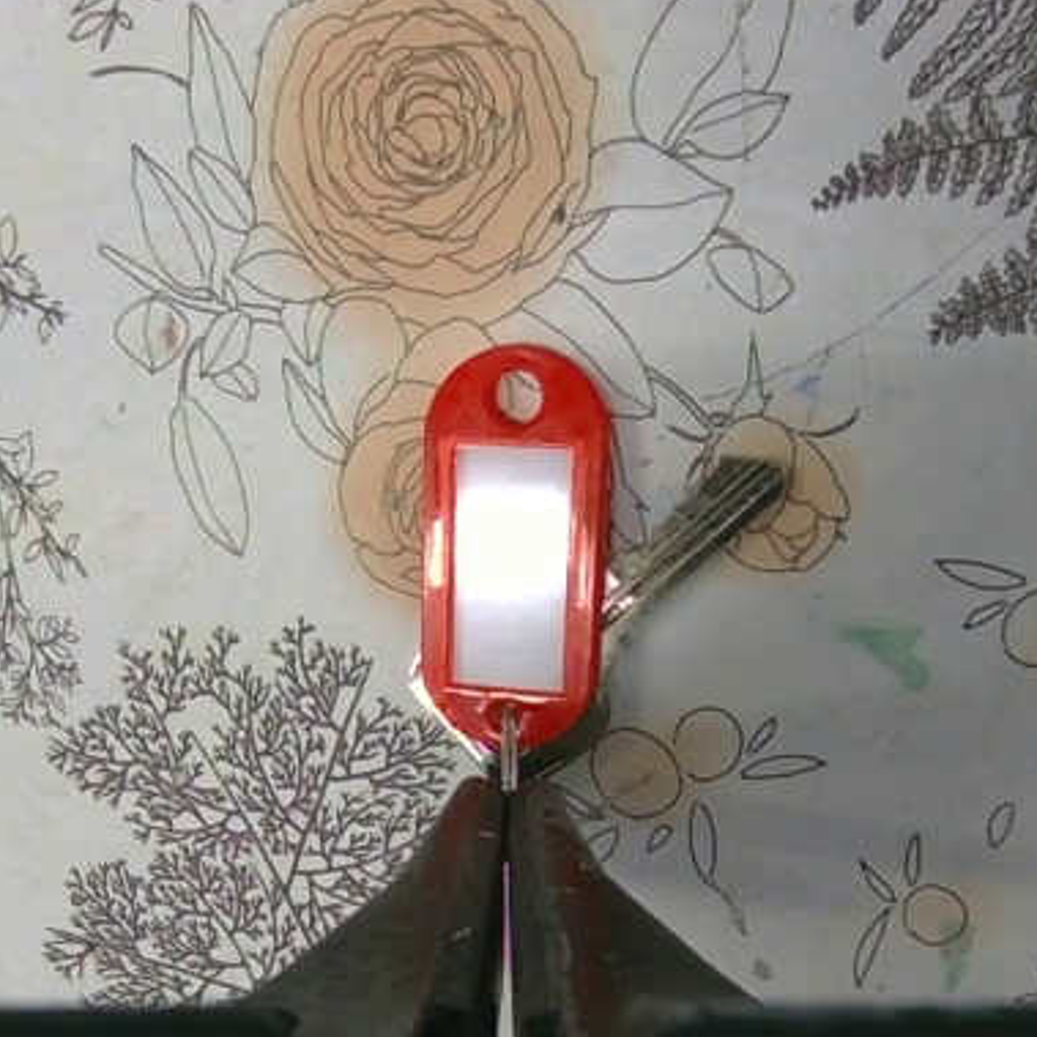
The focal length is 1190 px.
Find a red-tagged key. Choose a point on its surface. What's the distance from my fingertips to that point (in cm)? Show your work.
Where the fingertips would meet: pixel (505, 802), depth: about 14.9 cm
Red-tagged key: pixel (521, 471), depth: about 13.8 cm
Forward = object depth - fingertip depth = 13.8 - 14.9 = -1.1 cm
Right of the fingertips: about 0.2 cm
Down from the fingertips: about -4.0 cm
Straight-line distance = sqrt(forward^2 + right^2 + down^2) = sqrt((-1.1)^2 + 0.2^2 + (-4.0)^2) = 4.2 cm
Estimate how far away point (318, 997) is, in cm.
7.9
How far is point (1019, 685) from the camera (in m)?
0.140
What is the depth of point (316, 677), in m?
0.157
